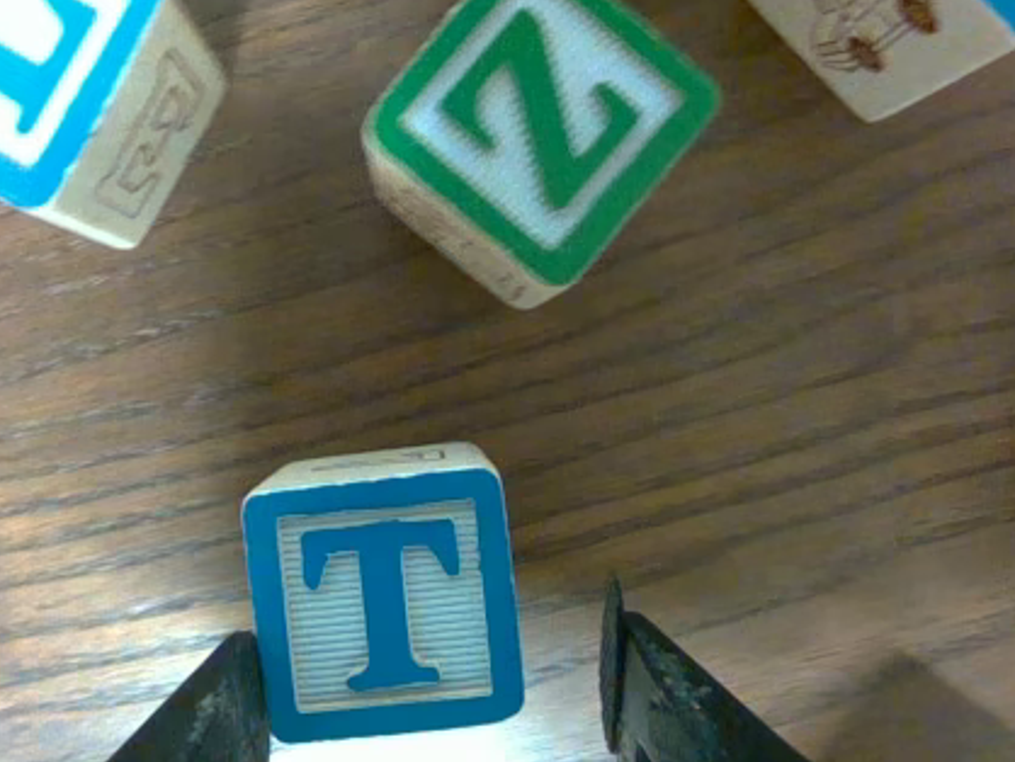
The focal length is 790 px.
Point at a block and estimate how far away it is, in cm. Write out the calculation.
Location: (542, 110)
Edge pixels: (427, 41), (633, 212)
Apparent size = sqrt((633 - 427)^2 + (212 - 41)^2) = 268 px
Actual size ≈ 3.0 cm
Distance from the camera = focal length * actual size / apparent size = 790 * 3.0 / 268 = 8.8 cm
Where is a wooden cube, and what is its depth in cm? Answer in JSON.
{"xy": [894, 32], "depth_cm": 10.0}
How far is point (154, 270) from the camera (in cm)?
11.8
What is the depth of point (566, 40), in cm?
8.7
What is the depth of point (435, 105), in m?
0.088
